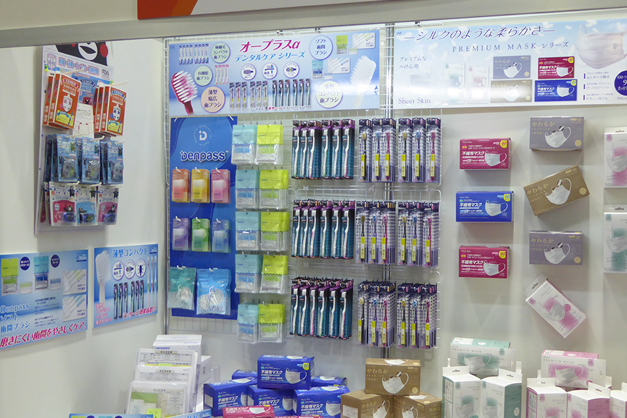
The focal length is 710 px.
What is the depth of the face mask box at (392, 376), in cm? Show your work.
Endpoints: (365, 375), (420, 377)
Physical span: about 20.6 cm
Span in the image = sqrt((420 - 365)^2 + (377 - 375)^2) = 55 px
Distance from the camera = focal length * physical span / span in the image = 710 * 20.6 / 55 = 265.9 cm
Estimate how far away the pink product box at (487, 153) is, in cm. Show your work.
Endpoints: (459, 154), (509, 153)
Physical span: about 18.3 cm
Span in the image = sqrt((509 - 459)^2 + (154 - 153)^2) = 50 px
Distance from the camera = focal length * physical span / span in the image = 710 * 18.3 / 50 = 259.9 cm
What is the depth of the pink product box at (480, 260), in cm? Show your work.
Endpoints: (458, 260), (508, 262)
Physical span: about 18.5 cm
Span in the image = sqrt((508 - 458)^2 + (262 - 260)^2) = 50 px
Distance from the camera = focal length * physical span / span in the image = 710 * 18.5 / 50 = 262.7 cm
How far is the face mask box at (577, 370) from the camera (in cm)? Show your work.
Endpoints: (540, 369), (606, 373)
Physical span: about 23.3 cm
Span in the image = sqrt((606 - 540)^2 + (373 - 369)^2) = 66 px
Distance from the camera = focal length * physical span / span in the image = 710 * 23.3 / 66 = 250.7 cm
